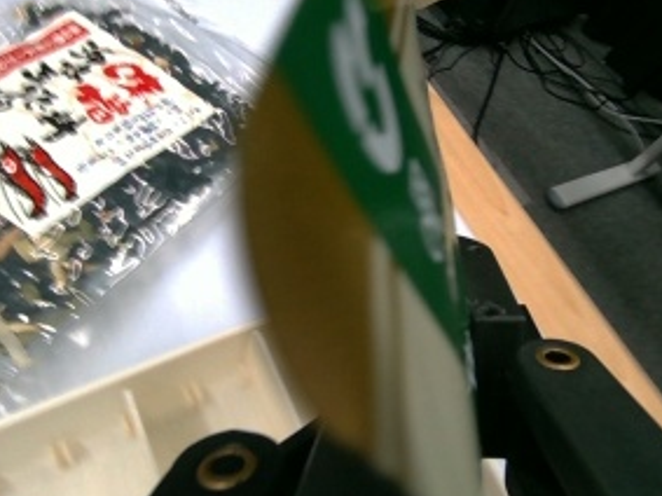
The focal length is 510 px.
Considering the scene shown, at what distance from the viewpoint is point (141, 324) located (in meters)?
0.25

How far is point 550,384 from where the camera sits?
0.206 feet

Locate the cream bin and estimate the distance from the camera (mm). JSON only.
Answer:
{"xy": [76, 431], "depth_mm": 202}

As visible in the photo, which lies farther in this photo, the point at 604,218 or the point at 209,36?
the point at 604,218

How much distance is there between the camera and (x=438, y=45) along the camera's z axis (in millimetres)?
1550

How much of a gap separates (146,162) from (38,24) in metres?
0.11

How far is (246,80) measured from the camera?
330 mm

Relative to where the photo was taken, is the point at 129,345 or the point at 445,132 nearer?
the point at 129,345

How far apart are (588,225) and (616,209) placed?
5.88 inches

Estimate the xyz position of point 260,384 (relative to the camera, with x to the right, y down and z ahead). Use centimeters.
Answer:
(-3.2, 6.3, 24.2)

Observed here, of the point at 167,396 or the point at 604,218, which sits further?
the point at 604,218

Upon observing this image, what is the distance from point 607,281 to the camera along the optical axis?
4.135ft

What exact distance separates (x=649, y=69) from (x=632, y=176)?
514mm

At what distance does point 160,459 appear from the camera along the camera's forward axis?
0.22 metres

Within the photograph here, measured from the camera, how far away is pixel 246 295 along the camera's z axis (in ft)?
0.89

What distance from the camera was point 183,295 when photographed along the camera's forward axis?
10.36 inches

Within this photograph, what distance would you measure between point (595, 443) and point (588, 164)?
5.347 feet

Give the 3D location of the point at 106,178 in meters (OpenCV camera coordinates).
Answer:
(-0.106, -0.033, 0.258)
